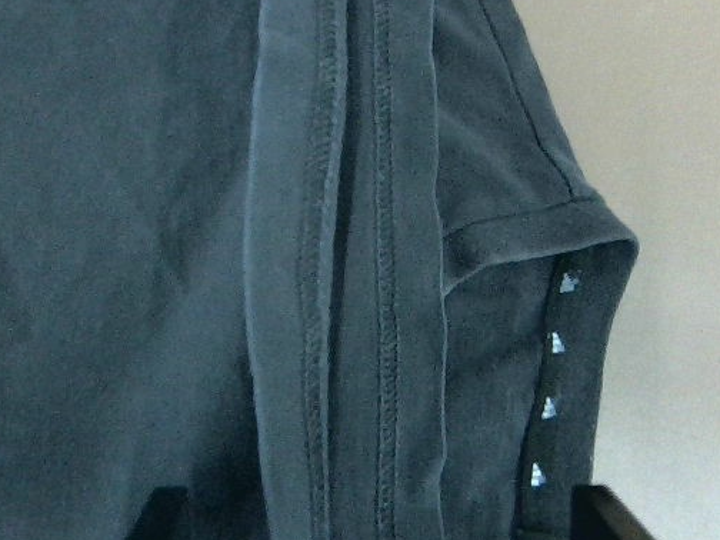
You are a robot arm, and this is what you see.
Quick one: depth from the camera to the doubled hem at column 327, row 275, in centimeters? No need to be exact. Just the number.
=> 18
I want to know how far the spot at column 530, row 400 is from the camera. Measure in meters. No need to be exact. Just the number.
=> 0.22
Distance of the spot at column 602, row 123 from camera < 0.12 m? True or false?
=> false
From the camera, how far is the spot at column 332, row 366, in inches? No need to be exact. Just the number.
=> 7
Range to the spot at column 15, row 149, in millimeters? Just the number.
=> 187
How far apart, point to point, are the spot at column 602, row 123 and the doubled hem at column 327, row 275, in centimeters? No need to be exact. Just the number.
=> 15
